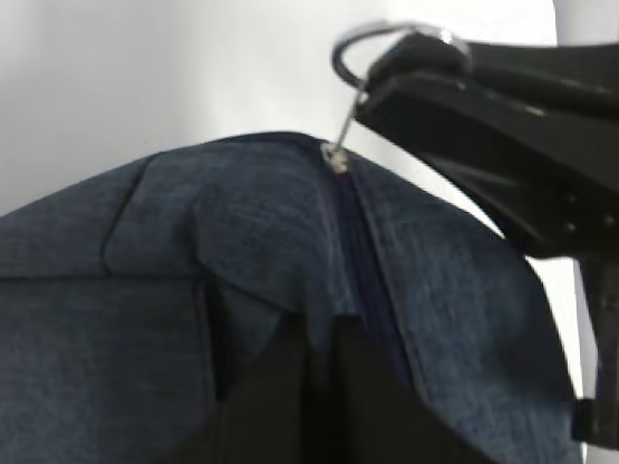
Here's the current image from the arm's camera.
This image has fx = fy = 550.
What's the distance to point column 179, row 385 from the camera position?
Approximately 4.6 inches

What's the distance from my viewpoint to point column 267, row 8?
Approximately 13.4 inches

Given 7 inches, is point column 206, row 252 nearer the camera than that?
Yes

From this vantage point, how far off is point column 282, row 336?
Approximately 4.1 inches

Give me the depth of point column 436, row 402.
Approximately 4.9 inches

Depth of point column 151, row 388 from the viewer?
Approximately 4.7 inches

